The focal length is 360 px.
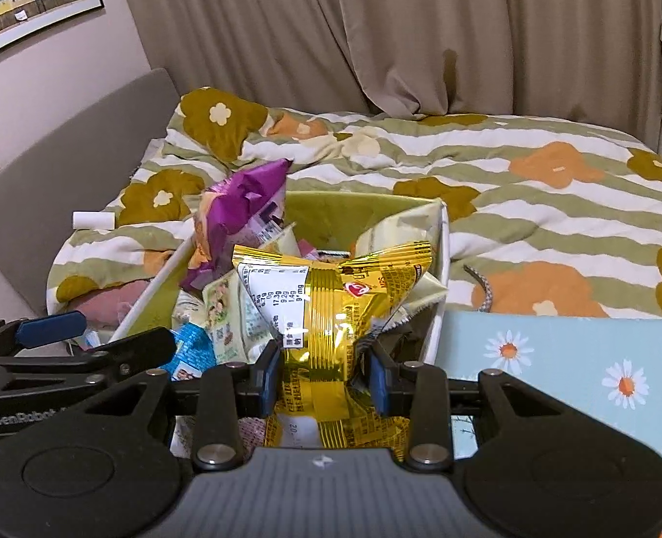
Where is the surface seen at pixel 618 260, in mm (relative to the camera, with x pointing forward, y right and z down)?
(577, 600, -18)

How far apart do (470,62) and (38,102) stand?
149.6cm

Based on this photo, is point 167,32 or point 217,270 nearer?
point 217,270

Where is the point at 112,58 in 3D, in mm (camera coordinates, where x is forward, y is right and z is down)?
(1117, -907, -883)

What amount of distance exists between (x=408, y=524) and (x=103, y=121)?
1418mm

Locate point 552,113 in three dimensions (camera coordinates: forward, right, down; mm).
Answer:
(1096, 848, -587)

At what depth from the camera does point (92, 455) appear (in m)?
0.05

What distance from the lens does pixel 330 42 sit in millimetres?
1151

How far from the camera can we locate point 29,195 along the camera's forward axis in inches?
31.25

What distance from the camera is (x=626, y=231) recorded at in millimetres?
619

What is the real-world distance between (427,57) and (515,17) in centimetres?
37.8

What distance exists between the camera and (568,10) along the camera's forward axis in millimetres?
787

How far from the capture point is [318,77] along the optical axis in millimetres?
1293

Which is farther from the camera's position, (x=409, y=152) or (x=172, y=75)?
(x=172, y=75)

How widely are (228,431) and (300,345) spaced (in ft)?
0.19

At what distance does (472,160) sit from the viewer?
917 millimetres

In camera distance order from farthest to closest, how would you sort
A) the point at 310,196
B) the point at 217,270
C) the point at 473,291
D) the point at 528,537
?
1. the point at 473,291
2. the point at 310,196
3. the point at 217,270
4. the point at 528,537

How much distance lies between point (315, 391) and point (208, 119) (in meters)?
1.15

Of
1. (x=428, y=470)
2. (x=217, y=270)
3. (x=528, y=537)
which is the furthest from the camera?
(x=217, y=270)

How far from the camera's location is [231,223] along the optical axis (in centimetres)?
26.9

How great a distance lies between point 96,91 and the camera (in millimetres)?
1074

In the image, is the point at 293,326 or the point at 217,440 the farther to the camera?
the point at 293,326

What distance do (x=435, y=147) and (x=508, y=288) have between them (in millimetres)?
558
